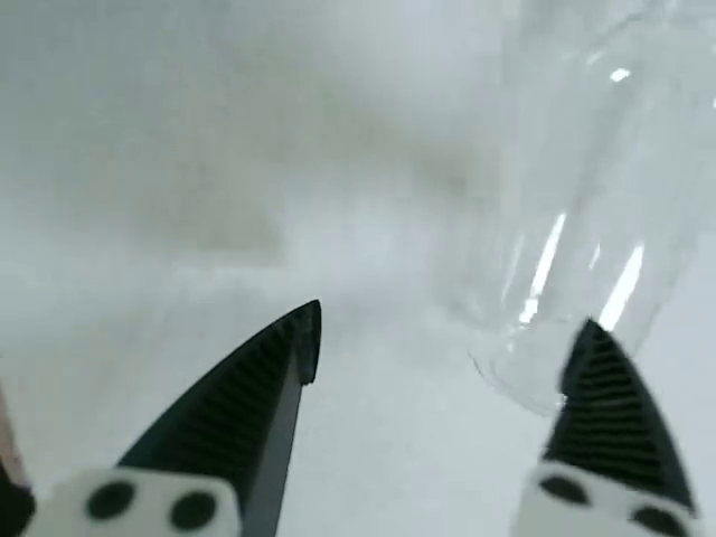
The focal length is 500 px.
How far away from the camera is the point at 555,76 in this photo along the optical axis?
16.0cm

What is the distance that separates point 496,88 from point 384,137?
3.8 centimetres

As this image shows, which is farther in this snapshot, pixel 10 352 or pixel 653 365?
pixel 653 365

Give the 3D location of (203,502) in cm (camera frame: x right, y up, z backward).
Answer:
(-2.4, -3.4, -7.3)

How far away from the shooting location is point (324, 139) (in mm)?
151

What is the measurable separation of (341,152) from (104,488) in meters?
0.109

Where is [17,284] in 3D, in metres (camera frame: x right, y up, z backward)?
(-0.103, -0.005, -0.148)

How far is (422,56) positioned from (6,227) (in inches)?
5.03

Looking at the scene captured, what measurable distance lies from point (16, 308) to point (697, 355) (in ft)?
0.831

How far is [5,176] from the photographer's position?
13.6cm

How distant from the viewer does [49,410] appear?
163 millimetres

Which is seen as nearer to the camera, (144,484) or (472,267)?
(144,484)

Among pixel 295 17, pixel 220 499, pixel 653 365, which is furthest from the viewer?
pixel 653 365

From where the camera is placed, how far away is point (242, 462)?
0.086m

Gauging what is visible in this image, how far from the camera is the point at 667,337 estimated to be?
0.684 ft

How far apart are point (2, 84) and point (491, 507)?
227 millimetres

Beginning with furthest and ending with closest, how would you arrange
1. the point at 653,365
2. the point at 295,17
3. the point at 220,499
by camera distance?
1. the point at 653,365
2. the point at 295,17
3. the point at 220,499

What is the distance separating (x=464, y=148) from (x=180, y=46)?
0.288ft

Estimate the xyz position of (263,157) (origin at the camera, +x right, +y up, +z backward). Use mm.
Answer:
(-32, 33, -150)

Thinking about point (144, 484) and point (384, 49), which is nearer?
point (144, 484)

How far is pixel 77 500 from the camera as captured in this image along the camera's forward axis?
0.237ft

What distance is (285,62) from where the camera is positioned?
14.2 centimetres

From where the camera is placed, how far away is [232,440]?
90mm
